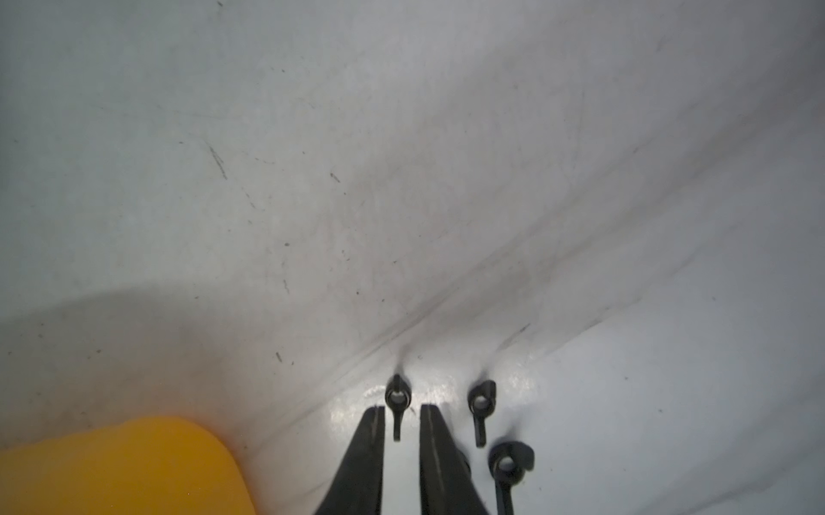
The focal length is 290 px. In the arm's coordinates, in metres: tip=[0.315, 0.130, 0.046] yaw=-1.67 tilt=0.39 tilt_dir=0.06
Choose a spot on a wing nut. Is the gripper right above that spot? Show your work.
Wing nut: at (397, 395)
Where the gripper would land: (411, 374)
Gap right in the picture: about -0.006 m
Gap up in the picture: about -0.010 m
Picture right, in the arm's axes = (cos(yaw), sin(yaw)) = (cos(-1.67), sin(-1.67)) = (-0.099, -0.995)
Picture up, in the arm's axes = (-sin(yaw), cos(yaw)) = (0.995, -0.099)
Move = gap right * picture right + gap up * picture up = -0.006 * (-0.099, -0.995) + (-0.010) * (0.995, -0.099) = (-0.009, 0.007) m
Goal = tip + move = (0.315, 0.130) + (-0.009, 0.007) = (0.306, 0.137) m
Distance to move = sqrt((-0.009)^2 + 0.007^2) = 0.011 m
Lined up (within 0.02 m)? 0.011 < 0.02, so yes
